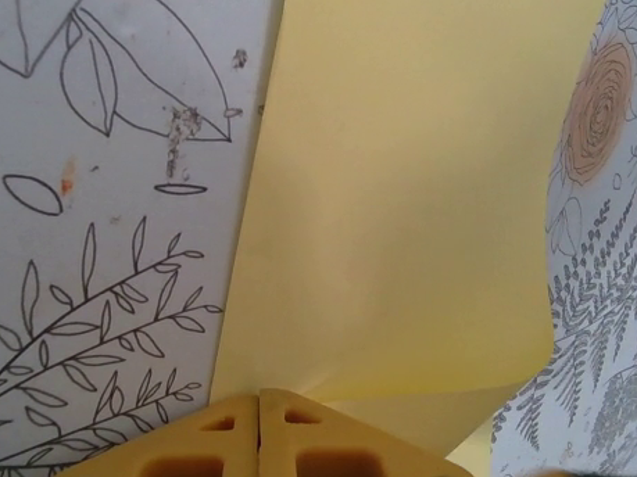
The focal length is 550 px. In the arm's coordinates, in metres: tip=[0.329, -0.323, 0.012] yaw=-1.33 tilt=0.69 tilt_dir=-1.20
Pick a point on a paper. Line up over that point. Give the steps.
Paper: at (443, 7)
Going straight down, the gripper lands at: (252, 413)
Offset right in the picture: about 0.043 m
Offset up in the picture: about 0.066 m
Picture right, in the arm's axes = (cos(yaw), sin(yaw)) = (cos(-1.33), sin(-1.33)) = (0.238, -0.971)
Picture up, in the arm's axes = (-sin(yaw), cos(yaw)) = (0.971, 0.238)
Move = offset right * picture right + offset up * picture up = 0.043 * (0.238, -0.971) + 0.066 * (0.971, 0.238) = (0.074, -0.026) m
New position = tip + move = (0.329, -0.323) + (0.074, -0.026) = (0.403, -0.349) m
Distance to move = sqrt(0.074^2 + (-0.026)^2) = 0.078 m
Lined up already (within 0.02 m)? 0.078 >= 0.02, so no
